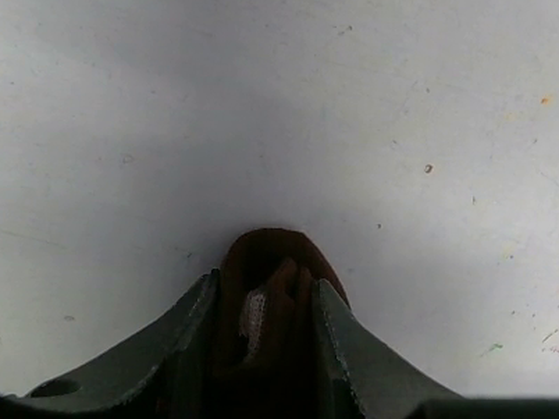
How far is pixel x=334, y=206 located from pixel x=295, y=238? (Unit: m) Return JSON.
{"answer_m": 0.015}
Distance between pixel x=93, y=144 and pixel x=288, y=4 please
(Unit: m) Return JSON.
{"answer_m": 0.055}
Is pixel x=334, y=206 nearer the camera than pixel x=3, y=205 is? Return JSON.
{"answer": false}
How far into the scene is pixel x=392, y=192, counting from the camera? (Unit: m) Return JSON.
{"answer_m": 0.165}
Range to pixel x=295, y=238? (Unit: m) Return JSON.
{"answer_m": 0.157}
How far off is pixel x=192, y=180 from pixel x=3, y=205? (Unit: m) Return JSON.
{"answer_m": 0.044}
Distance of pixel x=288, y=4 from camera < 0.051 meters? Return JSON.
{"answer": false}
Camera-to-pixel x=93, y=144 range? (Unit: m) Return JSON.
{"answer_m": 0.126}
